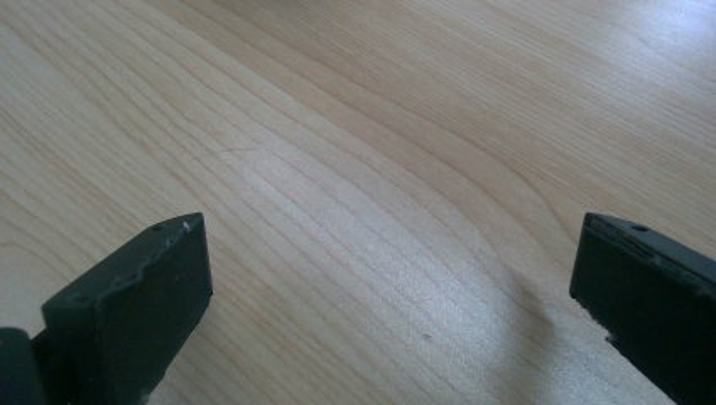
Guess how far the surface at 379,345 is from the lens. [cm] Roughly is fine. Around 10cm.
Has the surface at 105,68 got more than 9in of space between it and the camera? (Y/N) N
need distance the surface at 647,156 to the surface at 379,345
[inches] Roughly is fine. Roughly 5in.
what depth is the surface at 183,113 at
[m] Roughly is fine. I'd estimate 0.15m.
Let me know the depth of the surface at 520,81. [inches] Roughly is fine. That's 6in.
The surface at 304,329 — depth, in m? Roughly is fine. The depth is 0.11m.
